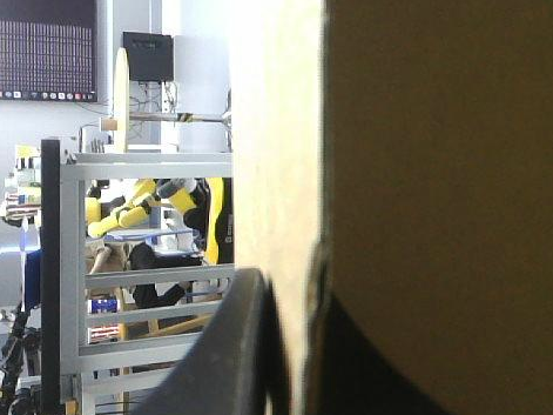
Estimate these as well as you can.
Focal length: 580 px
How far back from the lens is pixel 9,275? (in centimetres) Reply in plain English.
About 410.7 centimeters.

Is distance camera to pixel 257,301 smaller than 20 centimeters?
yes

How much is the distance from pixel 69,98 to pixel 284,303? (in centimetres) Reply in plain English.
About 429.0 centimeters, straight-line.

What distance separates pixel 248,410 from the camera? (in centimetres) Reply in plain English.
The camera is 7.2 centimeters from pixel 248,410.

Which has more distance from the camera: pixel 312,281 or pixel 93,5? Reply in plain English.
Pixel 93,5, it's more distant.

